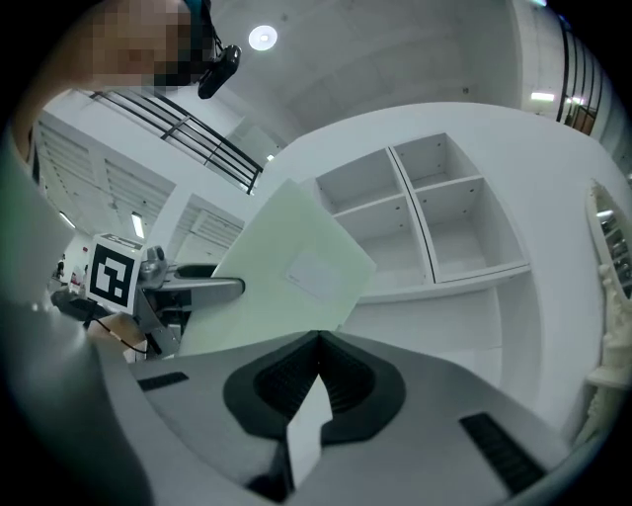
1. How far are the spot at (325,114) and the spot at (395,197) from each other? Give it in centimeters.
Looks like 424.7 centimeters.
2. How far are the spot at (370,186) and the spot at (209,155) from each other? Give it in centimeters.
Looks like 242.9 centimeters.
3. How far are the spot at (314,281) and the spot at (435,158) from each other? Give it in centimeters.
Looks like 83.4 centimeters.
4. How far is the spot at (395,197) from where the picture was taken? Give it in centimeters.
Its depth is about 46.6 centimeters.
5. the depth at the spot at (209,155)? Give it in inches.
Maybe 68.7 inches.
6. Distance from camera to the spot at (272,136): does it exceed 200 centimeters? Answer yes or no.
Yes.
